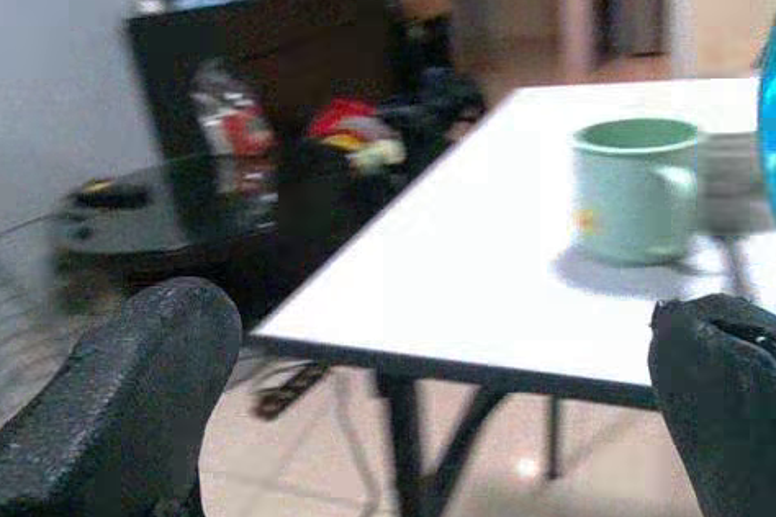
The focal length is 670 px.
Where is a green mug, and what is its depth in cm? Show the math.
Position in the image: (637, 185)
Opposite edges: (575, 191), (696, 191)
Size in pixels = 696 − 575 = 121 px
True size ≈ 7.4 cm
Depth = focal length × true size ÷ size in pixels = 670 × 7.4 ÷ 121 = 41.0 cm
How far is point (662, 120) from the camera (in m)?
0.429
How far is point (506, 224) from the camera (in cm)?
51.7
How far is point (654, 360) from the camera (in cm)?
10.0
